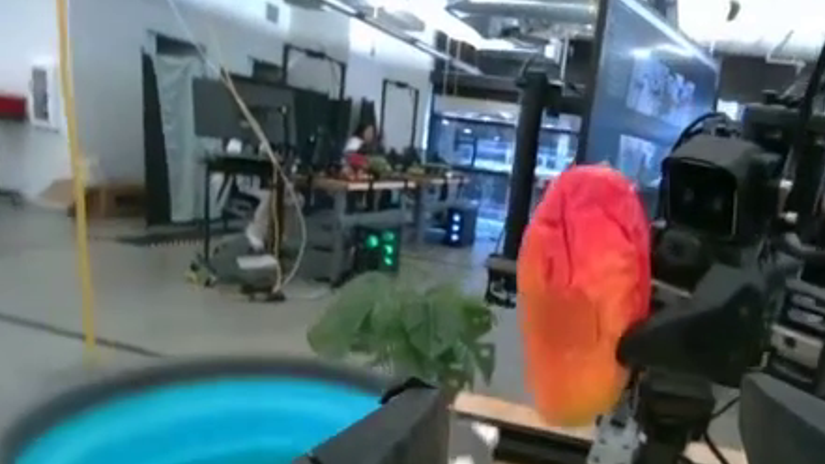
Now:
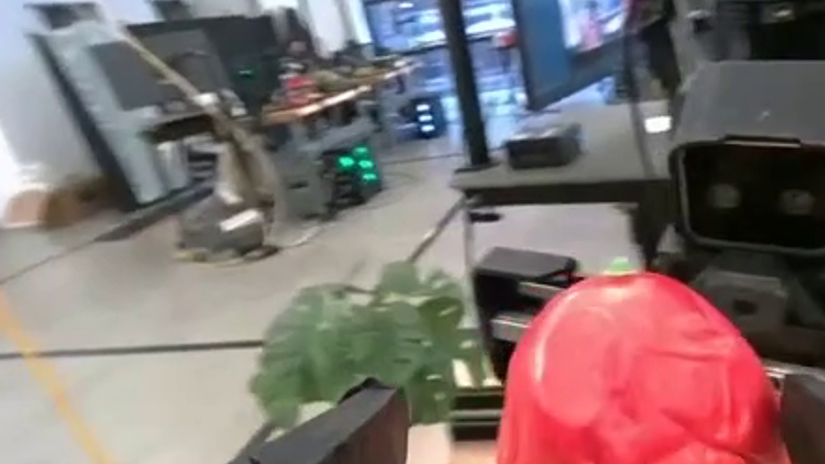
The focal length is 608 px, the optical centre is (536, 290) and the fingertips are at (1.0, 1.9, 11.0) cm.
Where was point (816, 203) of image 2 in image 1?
[724, 204]
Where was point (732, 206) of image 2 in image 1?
[690, 201]
